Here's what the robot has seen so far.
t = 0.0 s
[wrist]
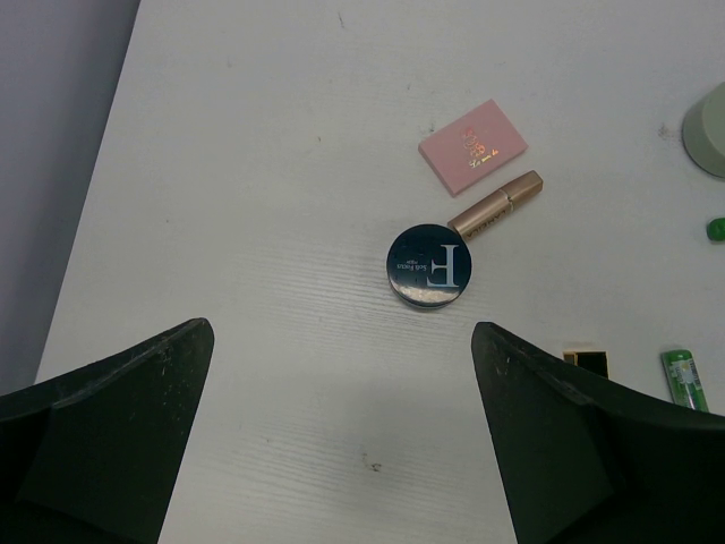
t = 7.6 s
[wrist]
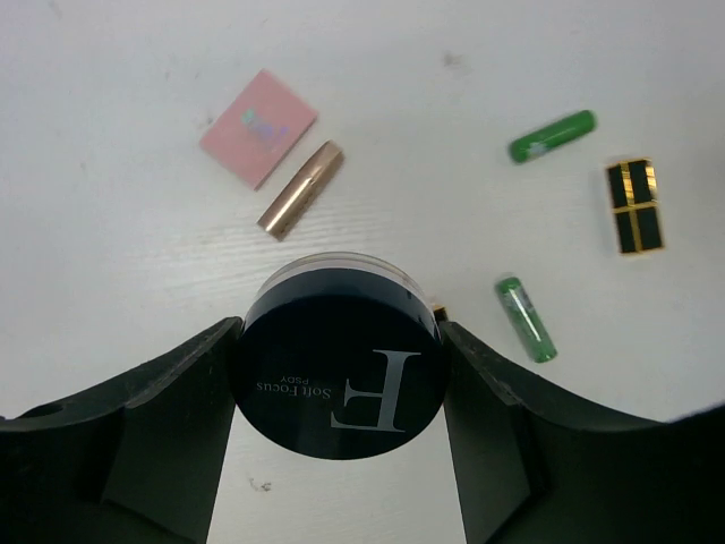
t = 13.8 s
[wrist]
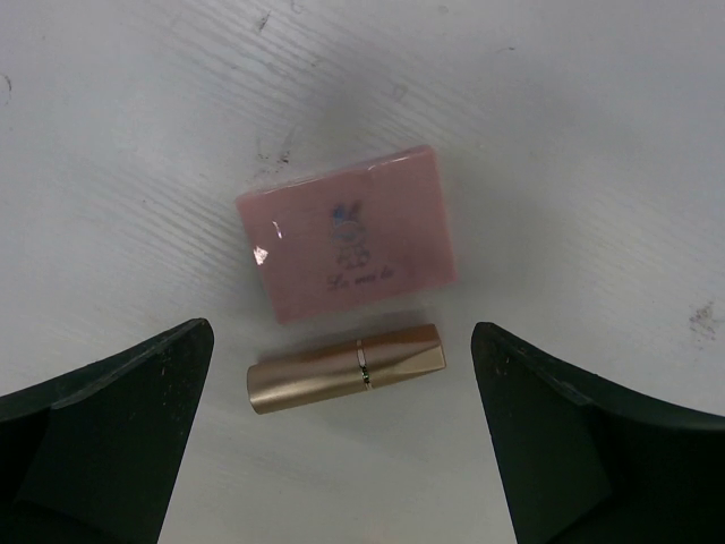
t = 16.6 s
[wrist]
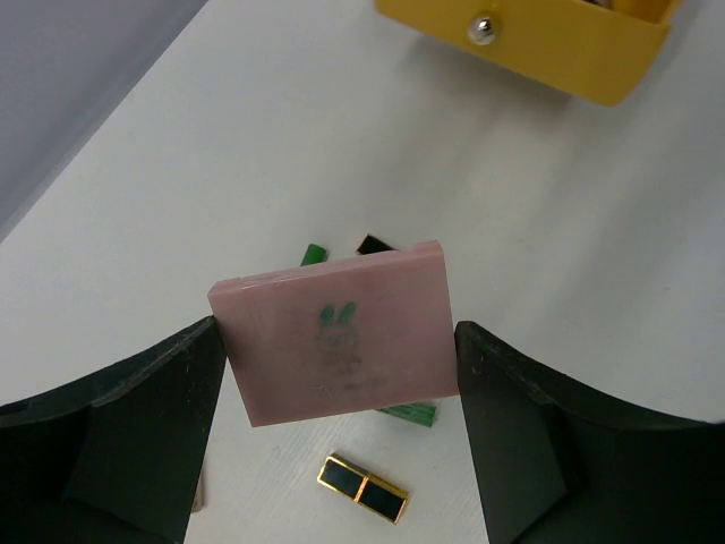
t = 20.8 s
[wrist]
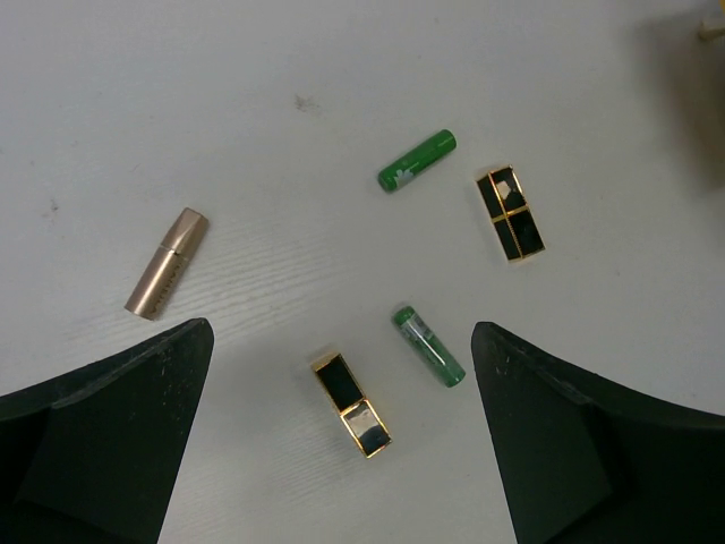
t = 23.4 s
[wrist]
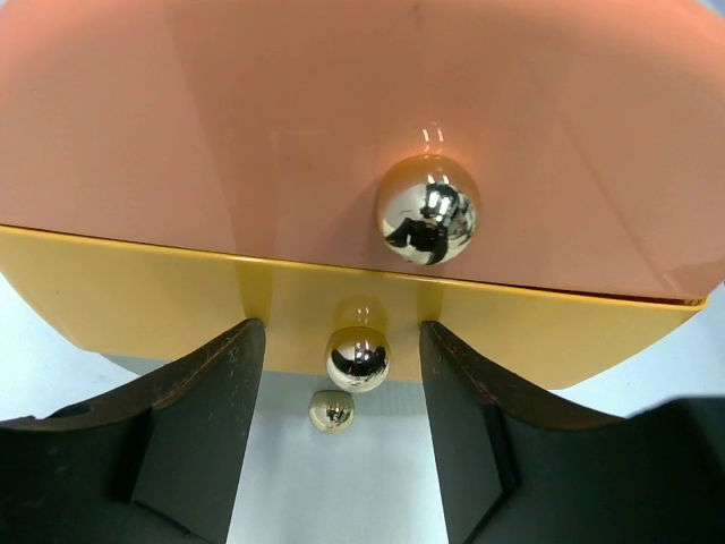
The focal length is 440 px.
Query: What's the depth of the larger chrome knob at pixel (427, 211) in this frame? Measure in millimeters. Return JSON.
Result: {"result_mm": 98}
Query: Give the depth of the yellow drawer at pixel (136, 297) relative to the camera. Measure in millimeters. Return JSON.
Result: {"result_mm": 147}
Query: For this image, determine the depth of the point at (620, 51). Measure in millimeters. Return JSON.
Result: {"result_mm": 86}
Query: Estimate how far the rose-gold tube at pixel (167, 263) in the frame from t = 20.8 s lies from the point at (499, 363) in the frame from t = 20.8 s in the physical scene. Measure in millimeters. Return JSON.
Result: {"result_mm": 241}
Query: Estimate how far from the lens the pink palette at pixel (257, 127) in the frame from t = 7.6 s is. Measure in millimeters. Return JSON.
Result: {"result_mm": 319}
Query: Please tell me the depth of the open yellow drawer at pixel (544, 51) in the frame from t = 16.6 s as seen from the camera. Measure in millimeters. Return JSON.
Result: {"result_mm": 319}
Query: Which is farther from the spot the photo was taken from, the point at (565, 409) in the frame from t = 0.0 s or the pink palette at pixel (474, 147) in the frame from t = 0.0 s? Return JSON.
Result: {"result": "pink palette at pixel (474, 147) in the frame from t = 0.0 s"}
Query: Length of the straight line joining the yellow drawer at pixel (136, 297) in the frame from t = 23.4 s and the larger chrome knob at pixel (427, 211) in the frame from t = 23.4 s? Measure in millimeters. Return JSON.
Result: {"result_mm": 104}
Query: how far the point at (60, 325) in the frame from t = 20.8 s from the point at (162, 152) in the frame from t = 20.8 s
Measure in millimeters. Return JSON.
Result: {"result_mm": 138}
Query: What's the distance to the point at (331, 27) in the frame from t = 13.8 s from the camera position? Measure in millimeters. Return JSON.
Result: {"result_mm": 146}
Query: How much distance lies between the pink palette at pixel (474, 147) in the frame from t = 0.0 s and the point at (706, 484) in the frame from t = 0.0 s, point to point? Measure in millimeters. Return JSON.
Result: {"result_mm": 337}
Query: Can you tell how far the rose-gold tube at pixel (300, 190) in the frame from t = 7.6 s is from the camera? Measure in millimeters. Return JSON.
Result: {"result_mm": 314}
